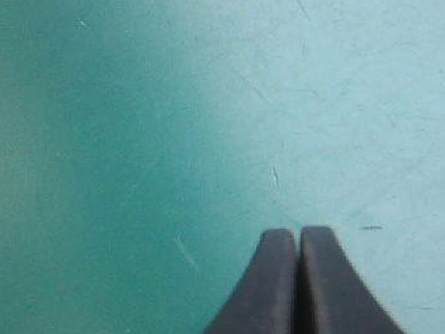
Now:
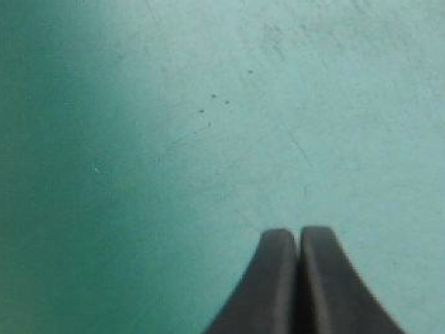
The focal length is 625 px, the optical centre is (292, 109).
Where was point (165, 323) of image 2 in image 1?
[168, 183]
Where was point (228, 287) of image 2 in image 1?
[228, 148]
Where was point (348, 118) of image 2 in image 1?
out of view
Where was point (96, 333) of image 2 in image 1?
[102, 192]
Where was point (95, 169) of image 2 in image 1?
[82, 22]
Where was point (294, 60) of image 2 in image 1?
out of view
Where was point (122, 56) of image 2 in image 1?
out of view
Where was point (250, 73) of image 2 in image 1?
out of view
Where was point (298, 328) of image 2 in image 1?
on the gripper
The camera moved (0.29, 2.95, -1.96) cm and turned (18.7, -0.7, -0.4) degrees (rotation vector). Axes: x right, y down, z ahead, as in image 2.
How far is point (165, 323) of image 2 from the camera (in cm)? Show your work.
Match in image 1: (168, 183)
Lens distortion: small
With the camera's turn undone = (168, 183) rotated by (-18.7, 0.7, 0.4) degrees = (163, 405)
Disparity in y = 405 − 323 = 82 px
Pixels from centre = 405 − 109 = 296 px
Depth = (focal length × move down − pixels from centre × move ahead) / disparity = (625 × 2.95 − 296 × (-1.96)) / 82 = (1843.75 − (-580.16)) / 82 = 2423.91 / 82 = 29.6 cm
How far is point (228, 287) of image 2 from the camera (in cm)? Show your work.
Match in image 1: (228, 148)
Lens distortion: small
With the camera's turn undone = (228, 148) rotated by (-18.7, 0.7, 0.4) degrees = (230, 364)
Disparity in y = 364 − 287 = 77 px
Pixels from centre = 364 − 109 = 255 px
Depth = (focal length × move down − pixels from centre × move ahead) / disparity = (625 × 2.95 − 255 × (-1.96)) / 77 = (1843.75 − (-499.8)) / 77 = 2343.55 / 77 = 30.4 cm
